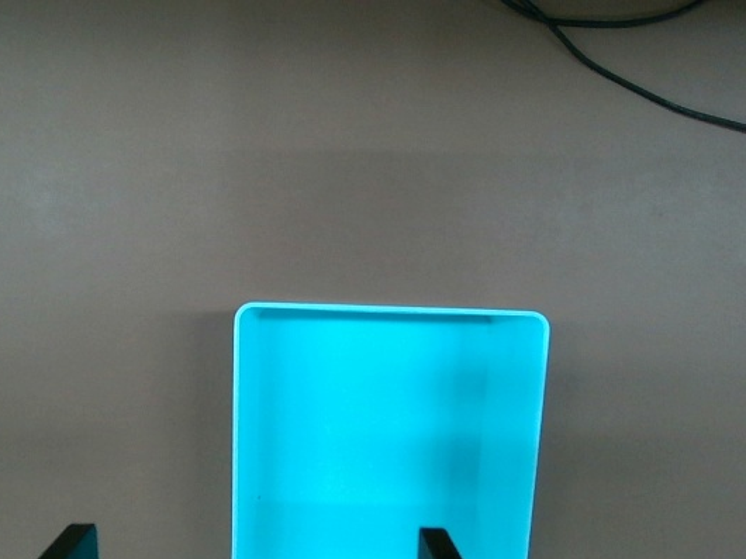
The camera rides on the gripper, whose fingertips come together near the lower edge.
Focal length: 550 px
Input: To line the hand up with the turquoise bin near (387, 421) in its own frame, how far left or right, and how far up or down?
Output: 10.0 cm to the right, then 6.0 cm down
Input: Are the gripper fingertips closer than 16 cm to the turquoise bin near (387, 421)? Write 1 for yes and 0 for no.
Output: 0
